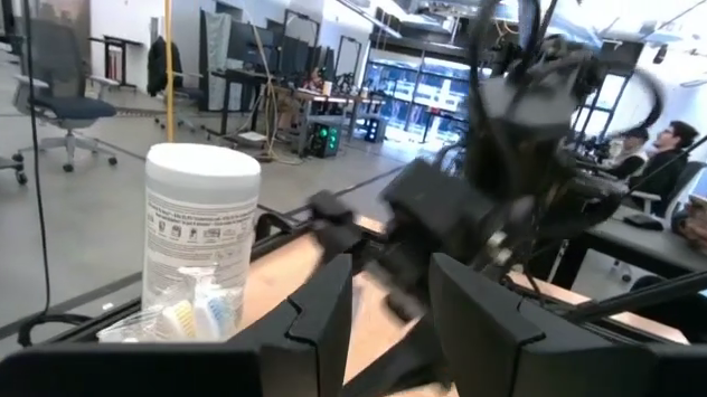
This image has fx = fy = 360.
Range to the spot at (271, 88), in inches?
186.2 inches
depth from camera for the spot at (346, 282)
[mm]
86 millimetres
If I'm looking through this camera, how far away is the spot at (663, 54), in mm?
4401 millimetres
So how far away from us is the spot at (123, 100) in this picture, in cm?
491.3 centimetres
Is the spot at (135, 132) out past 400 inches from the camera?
no
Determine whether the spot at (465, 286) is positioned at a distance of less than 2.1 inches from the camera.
no
